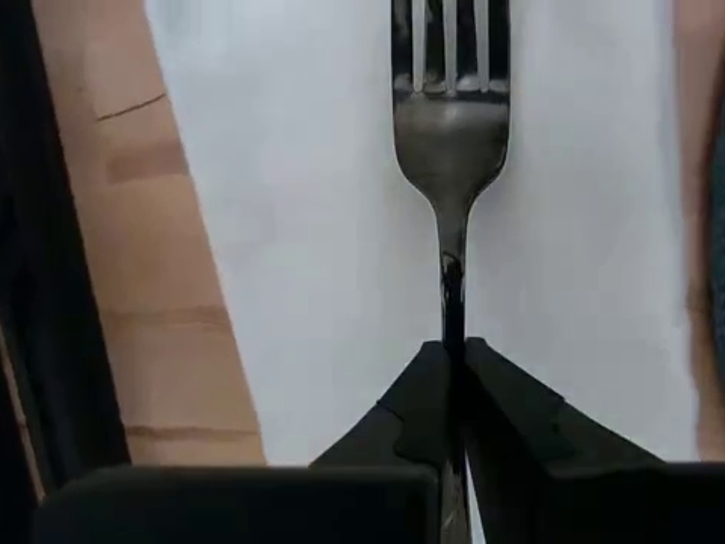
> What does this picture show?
A black gripper is holding a metal fork by its handle above a white napkin-like sheet on a light brown wood-look surface.
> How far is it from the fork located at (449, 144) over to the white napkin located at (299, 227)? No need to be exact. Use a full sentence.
Measured point to point, the fork located at (449, 144) and the white napkin located at (299, 227) are 68mm apart.
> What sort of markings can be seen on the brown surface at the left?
It has darker, wood-like lines and bands running across it.
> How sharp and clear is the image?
It is rather soft and slightly blurry, with little fine detail.
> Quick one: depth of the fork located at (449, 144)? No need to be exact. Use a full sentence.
The fork located at (449, 144) sits 93mm from the camera.
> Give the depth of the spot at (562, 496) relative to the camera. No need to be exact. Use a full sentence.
The photo places the spot at (562, 496) at a depth of 48mm.
